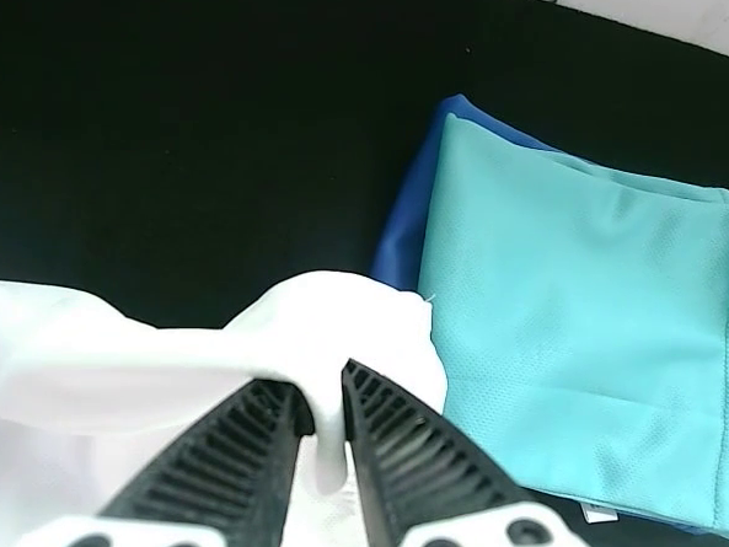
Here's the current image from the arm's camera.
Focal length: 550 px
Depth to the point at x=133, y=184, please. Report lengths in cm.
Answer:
24.7 centimetres
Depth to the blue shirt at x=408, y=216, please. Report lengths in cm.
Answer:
24.3 centimetres
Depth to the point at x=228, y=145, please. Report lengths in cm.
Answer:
26.2 centimetres
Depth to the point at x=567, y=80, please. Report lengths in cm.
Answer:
31.5 centimetres
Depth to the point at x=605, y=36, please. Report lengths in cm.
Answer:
33.0 centimetres
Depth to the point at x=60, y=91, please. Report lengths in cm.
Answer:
25.3 centimetres
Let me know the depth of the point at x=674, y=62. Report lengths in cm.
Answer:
33.5 centimetres
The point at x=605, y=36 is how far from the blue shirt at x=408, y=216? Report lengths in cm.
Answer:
19.1 centimetres
